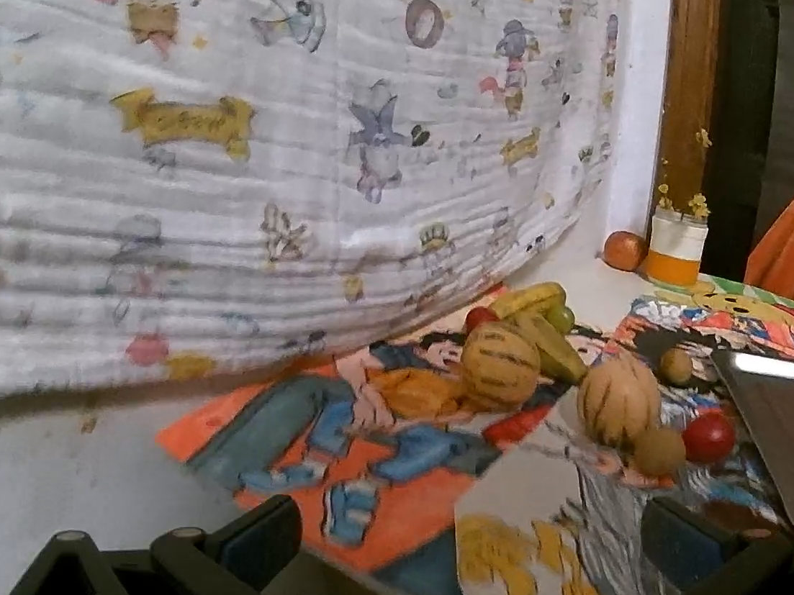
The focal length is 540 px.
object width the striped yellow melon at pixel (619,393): 2.0 inches.
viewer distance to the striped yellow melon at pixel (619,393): 11.3 inches.
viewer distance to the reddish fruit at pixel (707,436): 11.2 inches.
